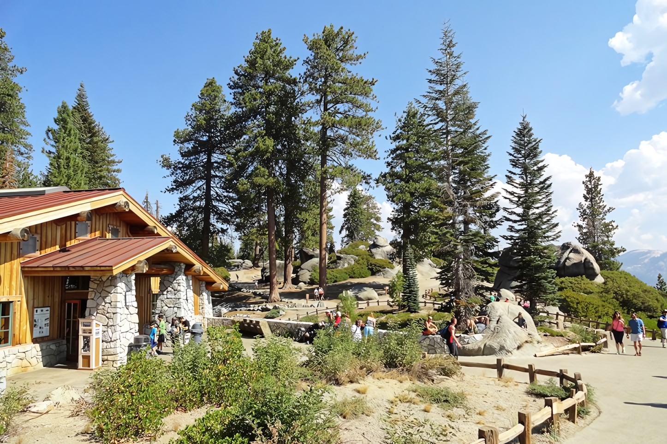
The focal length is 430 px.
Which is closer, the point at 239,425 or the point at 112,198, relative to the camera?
the point at 239,425

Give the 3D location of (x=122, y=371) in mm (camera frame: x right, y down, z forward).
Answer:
(-3641, 2590, 7352)

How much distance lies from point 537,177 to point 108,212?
31.6 metres

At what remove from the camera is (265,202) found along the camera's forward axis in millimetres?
34094

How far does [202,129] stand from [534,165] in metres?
28.1

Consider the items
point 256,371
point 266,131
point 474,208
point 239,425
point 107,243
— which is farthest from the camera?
point 266,131

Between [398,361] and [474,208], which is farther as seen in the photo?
[474,208]

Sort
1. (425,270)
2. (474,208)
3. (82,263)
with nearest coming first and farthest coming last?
(82,263) → (474,208) → (425,270)

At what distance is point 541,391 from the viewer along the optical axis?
35.9ft

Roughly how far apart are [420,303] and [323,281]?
7.69 metres

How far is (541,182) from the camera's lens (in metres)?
35.0

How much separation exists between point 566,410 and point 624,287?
97.9ft

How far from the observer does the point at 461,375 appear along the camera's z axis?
496 inches

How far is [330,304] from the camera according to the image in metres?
32.5

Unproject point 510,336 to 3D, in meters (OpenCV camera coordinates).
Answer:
(7.13, 4.62, 17.17)

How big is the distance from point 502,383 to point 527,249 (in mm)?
22944

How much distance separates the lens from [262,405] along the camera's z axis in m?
6.71

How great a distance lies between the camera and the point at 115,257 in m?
12.8

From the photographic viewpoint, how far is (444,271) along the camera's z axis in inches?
1062

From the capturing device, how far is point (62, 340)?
13.7 meters

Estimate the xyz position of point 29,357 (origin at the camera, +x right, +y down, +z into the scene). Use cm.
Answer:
(-888, 397, 1245)

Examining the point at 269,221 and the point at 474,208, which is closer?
the point at 474,208

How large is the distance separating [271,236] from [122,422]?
2591 centimetres
